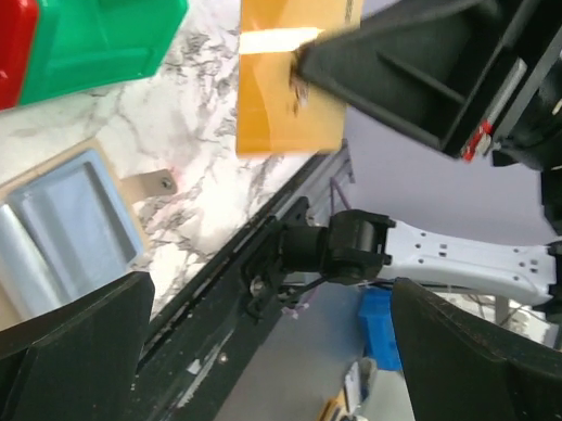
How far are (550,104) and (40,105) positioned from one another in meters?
0.313

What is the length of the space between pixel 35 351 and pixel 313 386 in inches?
26.25

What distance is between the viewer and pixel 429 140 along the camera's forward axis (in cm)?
19.7

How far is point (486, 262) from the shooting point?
48.3 centimetres

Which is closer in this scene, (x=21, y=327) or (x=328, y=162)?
(x=21, y=327)

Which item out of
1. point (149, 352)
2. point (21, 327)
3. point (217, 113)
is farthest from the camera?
point (217, 113)

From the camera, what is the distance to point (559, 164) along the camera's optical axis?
10.58 inches

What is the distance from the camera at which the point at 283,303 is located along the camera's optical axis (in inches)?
23.24

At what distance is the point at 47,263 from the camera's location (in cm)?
28.3

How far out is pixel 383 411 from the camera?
0.989m

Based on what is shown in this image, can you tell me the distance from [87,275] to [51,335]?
0.237 metres

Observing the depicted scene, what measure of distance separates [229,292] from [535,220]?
0.576 m

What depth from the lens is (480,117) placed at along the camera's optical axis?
0.629ft

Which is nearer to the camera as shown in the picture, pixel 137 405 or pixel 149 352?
pixel 137 405

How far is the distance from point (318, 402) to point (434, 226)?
0.398m

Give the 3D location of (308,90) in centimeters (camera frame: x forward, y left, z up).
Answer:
(18.0, -1.2, 5.0)

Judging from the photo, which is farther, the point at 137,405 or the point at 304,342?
the point at 304,342

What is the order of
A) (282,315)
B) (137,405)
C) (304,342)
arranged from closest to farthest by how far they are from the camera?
1. (137,405)
2. (282,315)
3. (304,342)

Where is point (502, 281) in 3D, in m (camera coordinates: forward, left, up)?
(0.473, -0.252, -0.081)

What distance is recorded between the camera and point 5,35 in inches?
8.35

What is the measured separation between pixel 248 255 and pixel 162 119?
0.199m

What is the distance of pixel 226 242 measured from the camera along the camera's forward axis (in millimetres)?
482

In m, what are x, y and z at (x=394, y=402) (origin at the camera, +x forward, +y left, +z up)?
(1.029, -0.283, -0.478)
